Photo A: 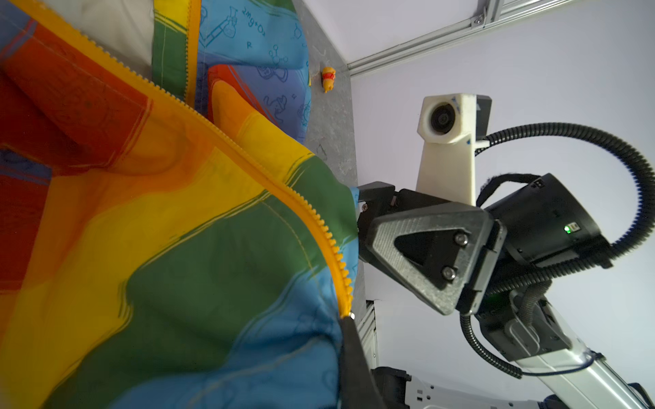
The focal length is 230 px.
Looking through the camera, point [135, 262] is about 108 mm away.
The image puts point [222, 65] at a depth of 210 mm.
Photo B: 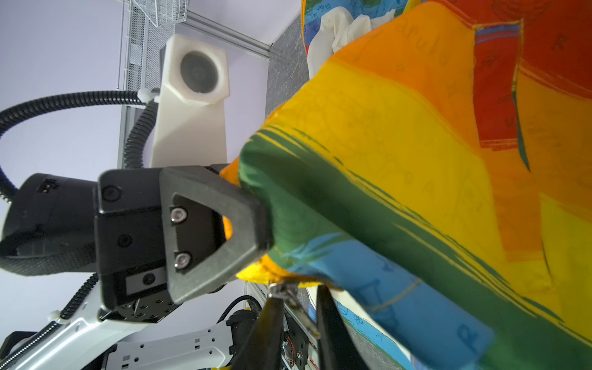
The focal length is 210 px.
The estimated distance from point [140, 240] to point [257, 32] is 758 mm.
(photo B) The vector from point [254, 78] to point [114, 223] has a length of 720 mm.
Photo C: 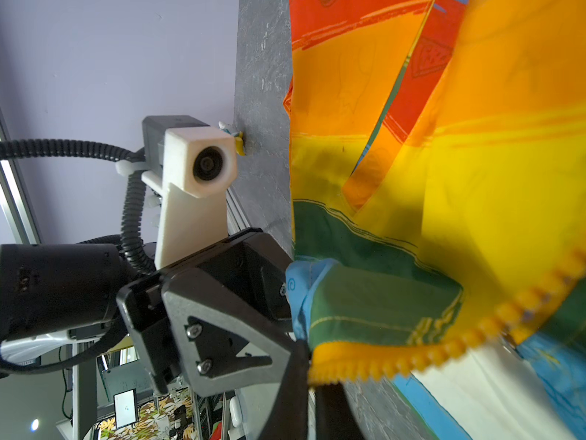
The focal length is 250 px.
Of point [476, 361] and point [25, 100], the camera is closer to point [476, 361].
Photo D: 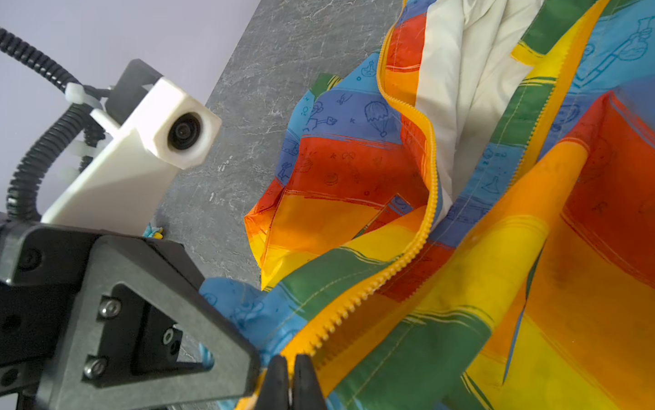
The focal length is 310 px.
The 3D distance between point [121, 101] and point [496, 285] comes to 195 mm.
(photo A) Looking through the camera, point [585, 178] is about 552 mm away.
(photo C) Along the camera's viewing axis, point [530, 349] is 94 mm out.
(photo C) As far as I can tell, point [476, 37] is 70 mm from the camera.
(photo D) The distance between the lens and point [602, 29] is 243 mm.
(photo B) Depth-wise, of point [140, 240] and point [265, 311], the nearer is point [265, 311].
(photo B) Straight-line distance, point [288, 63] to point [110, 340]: 625 mm.
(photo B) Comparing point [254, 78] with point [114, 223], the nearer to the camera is point [114, 223].
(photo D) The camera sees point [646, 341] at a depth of 191 mm.
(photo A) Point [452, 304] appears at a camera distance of 125 mm.
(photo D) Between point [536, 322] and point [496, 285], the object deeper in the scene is point [536, 322].
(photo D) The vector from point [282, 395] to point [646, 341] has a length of 218 mm.
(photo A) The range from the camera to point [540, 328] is 206 mm.
